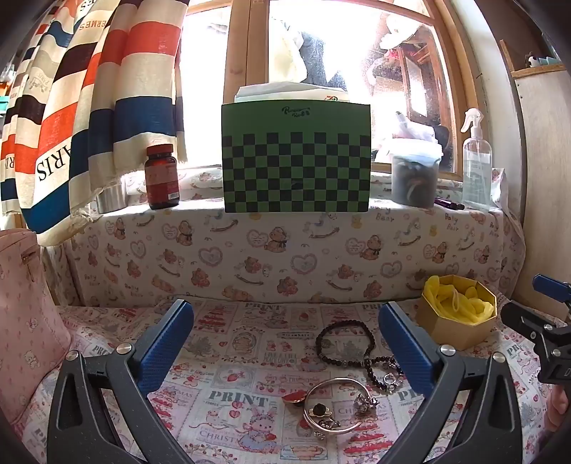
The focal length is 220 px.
what is distance of the dark tub @ (416, 178) to the camera
=> 28.0 centimetres.
Distance of the red-brown bottle @ (161, 177) from the lens?
=> 28.8 centimetres.
What is the direct line distance between the covered ledge @ (286, 243) and the red ornament @ (294, 397)?
=> 19.0 centimetres.
Can you see whether the green checkered box @ (296, 157) or the red ornament @ (294, 397) is farther from the camera?
=> The green checkered box.
So which is further, the gold octagonal box @ (456, 325) or the spot at pixel (451, 223)?
=> The spot at pixel (451, 223).
Find out if the printed tablecloth @ (221, 403) is farther than 7 centimetres from the camera
(yes/no)
=> Yes.
